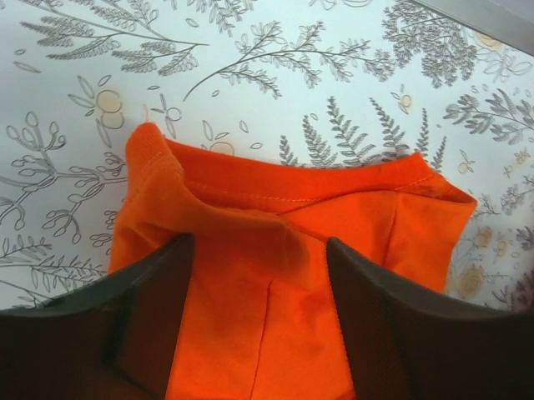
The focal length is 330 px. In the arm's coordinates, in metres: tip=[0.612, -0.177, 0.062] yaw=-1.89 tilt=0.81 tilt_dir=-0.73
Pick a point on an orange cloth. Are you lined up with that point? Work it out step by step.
Orange cloth: at (260, 339)
Where the gripper would land if lowered straight down: (254, 240)
Offset right in the picture: about 0.009 m
Offset up in the picture: about -0.060 m
Picture right, in the arm's axes = (cos(yaw), sin(yaw)) = (cos(-1.89), sin(-1.89)) = (-0.314, -0.949)
Picture up, in the arm's axes = (-sin(yaw), cos(yaw)) = (0.949, -0.314)
Move = offset right * picture right + offset up * picture up = 0.009 * (-0.314, -0.949) + (-0.060) * (0.949, -0.314) = (-0.060, 0.010) m
New position = tip + move = (0.612, -0.177) + (-0.060, 0.010) = (0.552, -0.167) m
Distance to move = sqrt((-0.060)^2 + 0.010^2) = 0.061 m
Lined up (within 0.02 m)? 0.061 >= 0.02, so no
